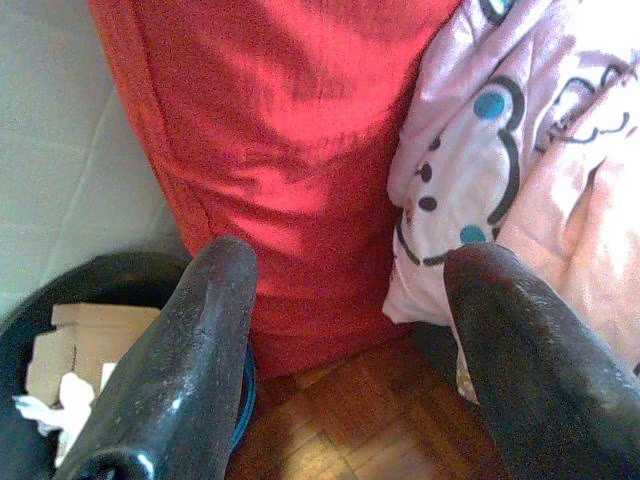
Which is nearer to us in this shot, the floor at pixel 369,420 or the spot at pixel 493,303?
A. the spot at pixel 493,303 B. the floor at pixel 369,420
A
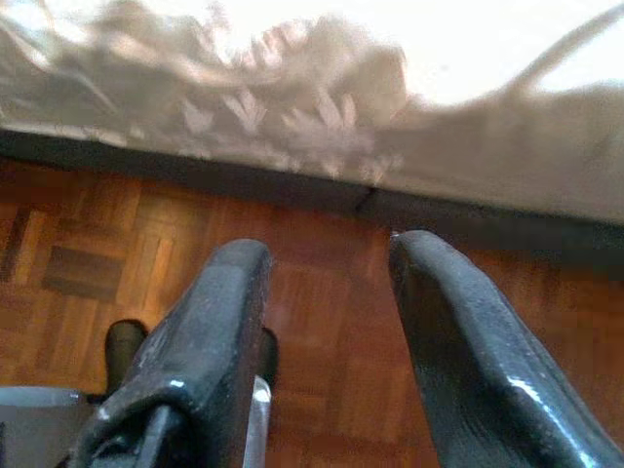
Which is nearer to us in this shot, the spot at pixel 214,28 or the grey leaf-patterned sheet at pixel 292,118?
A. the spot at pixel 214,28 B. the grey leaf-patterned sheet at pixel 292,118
A
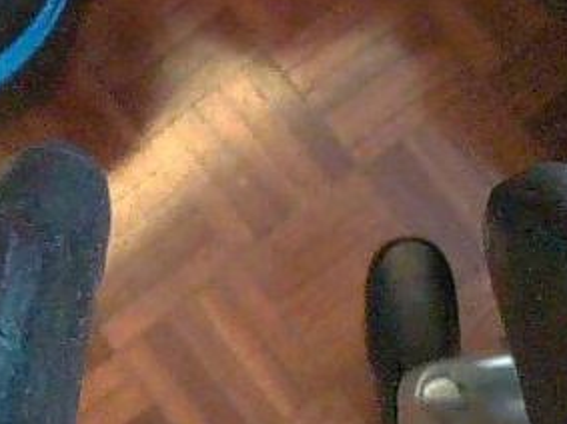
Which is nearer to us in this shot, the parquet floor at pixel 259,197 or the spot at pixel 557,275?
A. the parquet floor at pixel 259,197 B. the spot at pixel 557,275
B
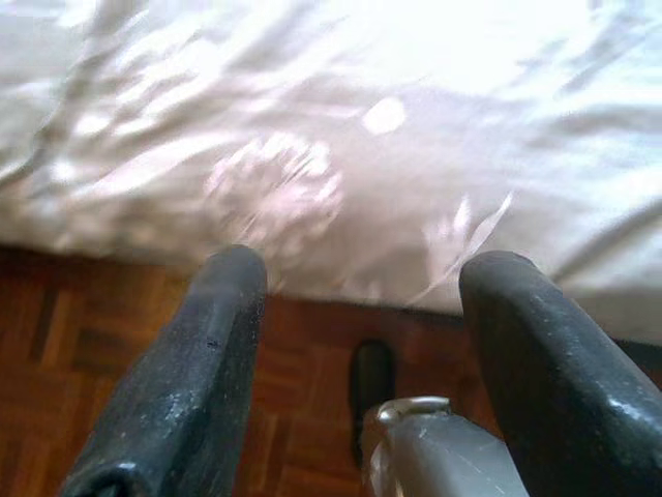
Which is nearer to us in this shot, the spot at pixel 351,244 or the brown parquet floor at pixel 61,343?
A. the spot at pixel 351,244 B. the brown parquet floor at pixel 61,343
A
